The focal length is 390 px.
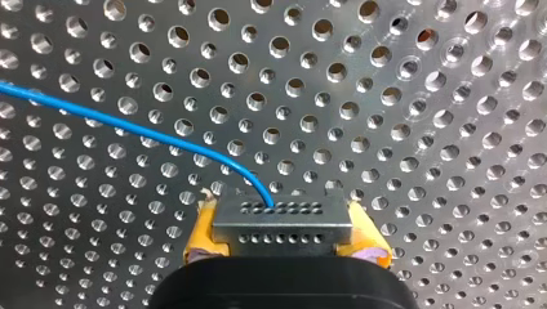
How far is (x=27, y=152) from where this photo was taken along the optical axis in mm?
208

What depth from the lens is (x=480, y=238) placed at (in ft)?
0.740

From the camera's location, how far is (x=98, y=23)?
170 mm

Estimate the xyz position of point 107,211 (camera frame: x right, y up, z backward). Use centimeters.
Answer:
(-9.8, -2.7, -22.8)

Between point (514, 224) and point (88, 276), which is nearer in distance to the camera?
point (514, 224)

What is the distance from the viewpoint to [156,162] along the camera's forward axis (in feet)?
0.682

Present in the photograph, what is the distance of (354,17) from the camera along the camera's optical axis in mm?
164

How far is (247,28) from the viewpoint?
17.2 cm

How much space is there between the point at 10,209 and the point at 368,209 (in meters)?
0.209

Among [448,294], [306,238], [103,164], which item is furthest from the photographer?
[448,294]

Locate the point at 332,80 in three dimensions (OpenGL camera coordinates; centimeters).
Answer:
(2.6, 3.9, -17.9)

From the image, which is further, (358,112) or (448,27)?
(358,112)

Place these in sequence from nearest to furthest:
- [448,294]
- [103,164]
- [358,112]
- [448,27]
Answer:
[448,27]
[358,112]
[103,164]
[448,294]

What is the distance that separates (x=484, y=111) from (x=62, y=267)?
0.870 ft

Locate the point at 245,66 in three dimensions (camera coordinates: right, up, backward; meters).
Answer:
(-0.014, 0.047, -0.183)

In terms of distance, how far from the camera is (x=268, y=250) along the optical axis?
0.112 meters

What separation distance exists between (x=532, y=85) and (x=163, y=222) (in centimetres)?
20.4

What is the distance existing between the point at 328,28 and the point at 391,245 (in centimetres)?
13.2

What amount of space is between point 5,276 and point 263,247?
240mm

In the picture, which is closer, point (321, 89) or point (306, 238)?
point (306, 238)

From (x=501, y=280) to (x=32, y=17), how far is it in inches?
11.46

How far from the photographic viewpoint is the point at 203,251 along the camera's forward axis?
11.1 cm

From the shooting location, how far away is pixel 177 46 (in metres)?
0.174
